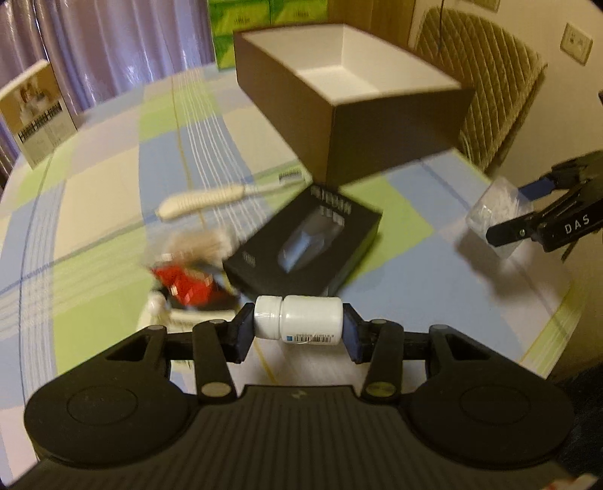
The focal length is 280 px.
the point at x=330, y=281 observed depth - 213mm
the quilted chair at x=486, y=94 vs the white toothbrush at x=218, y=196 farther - The quilted chair
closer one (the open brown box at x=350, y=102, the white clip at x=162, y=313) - The white clip
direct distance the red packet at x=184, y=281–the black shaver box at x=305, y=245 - 103mm
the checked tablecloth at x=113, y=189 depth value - 328mm
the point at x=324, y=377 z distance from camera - 210mm
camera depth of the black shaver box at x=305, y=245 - 229mm
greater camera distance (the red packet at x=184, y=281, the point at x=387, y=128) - The point at x=387, y=128
